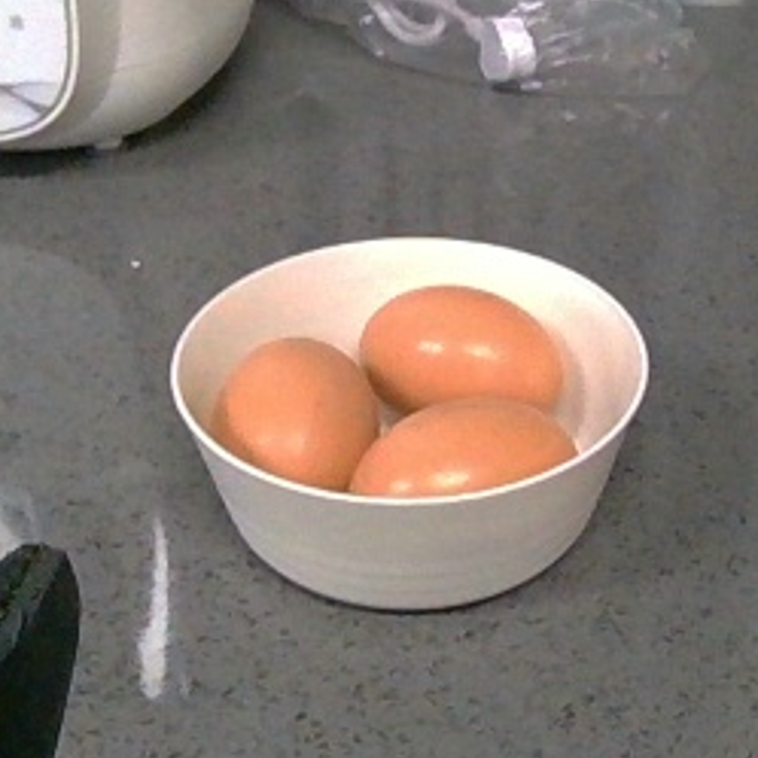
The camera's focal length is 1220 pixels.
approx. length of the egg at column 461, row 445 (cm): 4.9
